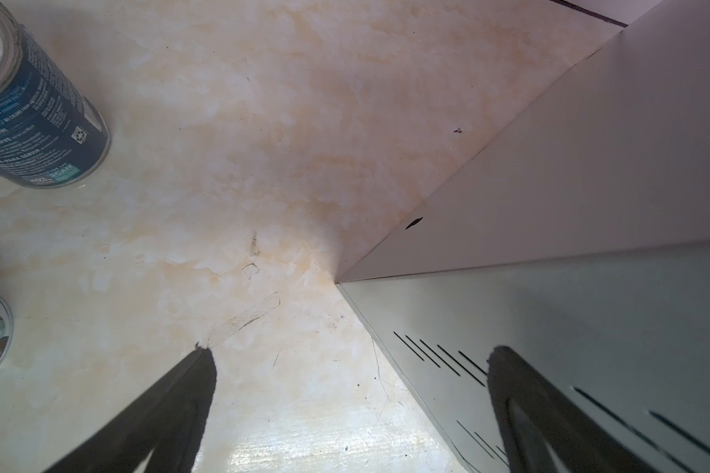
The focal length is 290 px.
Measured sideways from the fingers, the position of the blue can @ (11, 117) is 20 centimeters to the left.
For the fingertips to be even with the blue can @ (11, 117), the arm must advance 12 centimeters.
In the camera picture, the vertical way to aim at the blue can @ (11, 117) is up.
